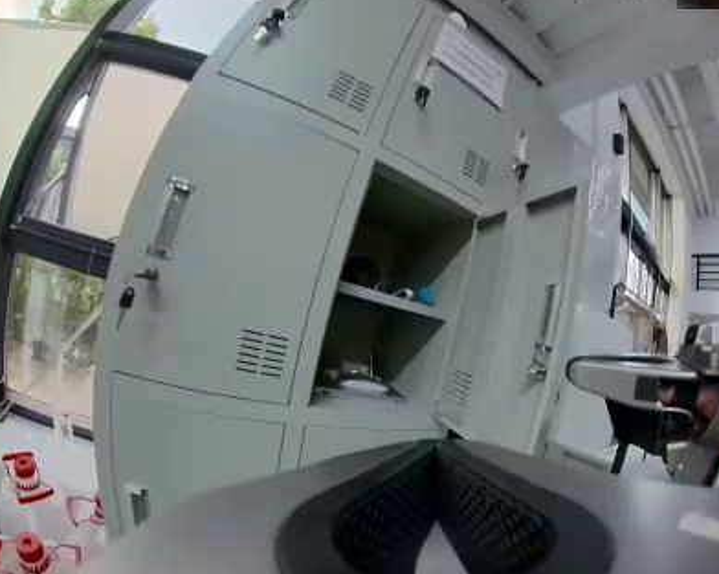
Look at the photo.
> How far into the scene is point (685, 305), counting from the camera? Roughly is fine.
3109 millimetres
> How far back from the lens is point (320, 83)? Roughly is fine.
424 millimetres
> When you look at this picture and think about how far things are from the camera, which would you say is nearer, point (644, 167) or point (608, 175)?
Point (608, 175)
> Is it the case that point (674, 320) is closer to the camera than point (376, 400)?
No
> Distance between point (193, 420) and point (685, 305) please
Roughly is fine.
7143 millimetres
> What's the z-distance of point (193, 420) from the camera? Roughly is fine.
365 millimetres
